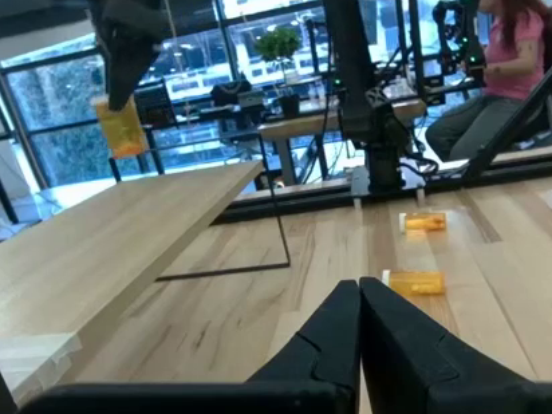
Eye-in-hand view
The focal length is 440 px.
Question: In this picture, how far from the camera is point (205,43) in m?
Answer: 4.265 metres.

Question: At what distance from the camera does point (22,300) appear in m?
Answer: 0.264 metres.

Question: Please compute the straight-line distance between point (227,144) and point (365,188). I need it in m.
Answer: 3.772 metres.

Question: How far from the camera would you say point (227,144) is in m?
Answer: 4.434 metres.

